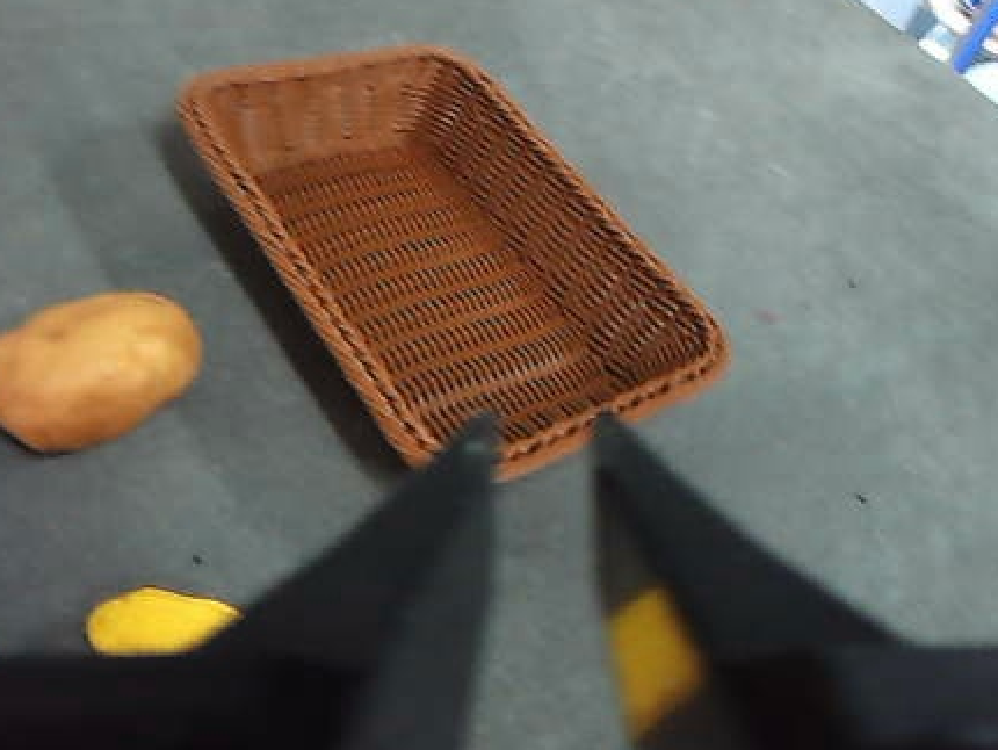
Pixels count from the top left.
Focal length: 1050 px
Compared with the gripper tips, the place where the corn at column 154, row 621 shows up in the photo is lower.
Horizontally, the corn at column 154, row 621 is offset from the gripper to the left.
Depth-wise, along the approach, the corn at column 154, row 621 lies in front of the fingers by 20 cm.
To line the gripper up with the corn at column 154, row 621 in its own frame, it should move 14 cm left and 20 cm down.
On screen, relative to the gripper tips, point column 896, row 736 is lower.
